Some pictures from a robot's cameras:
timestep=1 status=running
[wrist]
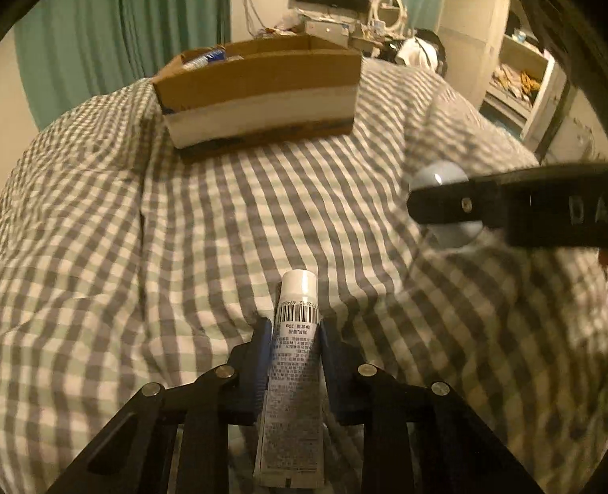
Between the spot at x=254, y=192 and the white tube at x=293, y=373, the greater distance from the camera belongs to the spot at x=254, y=192.
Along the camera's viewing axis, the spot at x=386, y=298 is 16.3 cm out.
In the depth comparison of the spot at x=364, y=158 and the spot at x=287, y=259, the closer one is the spot at x=287, y=259.
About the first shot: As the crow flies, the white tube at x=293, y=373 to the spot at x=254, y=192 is 15.3 cm.
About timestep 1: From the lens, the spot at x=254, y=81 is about 19.2 cm away.
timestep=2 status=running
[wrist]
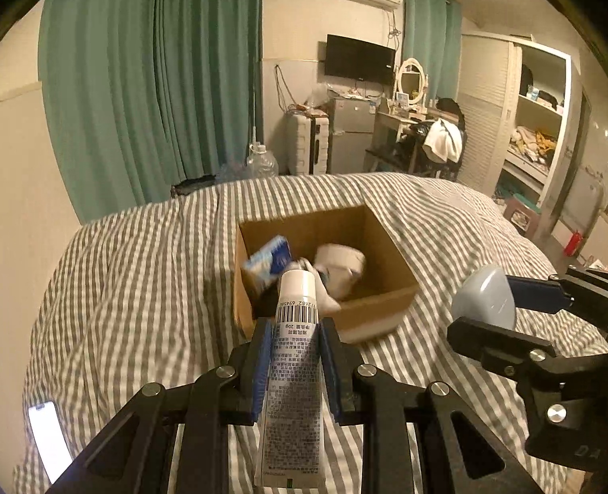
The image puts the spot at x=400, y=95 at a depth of 200.2 cm.
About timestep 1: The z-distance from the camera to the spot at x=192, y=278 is 14.8 cm.
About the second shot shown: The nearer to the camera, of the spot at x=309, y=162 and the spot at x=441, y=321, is the spot at x=441, y=321.
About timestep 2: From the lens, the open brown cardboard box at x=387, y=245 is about 34.0 cm away.
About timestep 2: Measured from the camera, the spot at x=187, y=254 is 41.2 cm away.
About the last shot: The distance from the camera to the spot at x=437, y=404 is 5.6 cm.
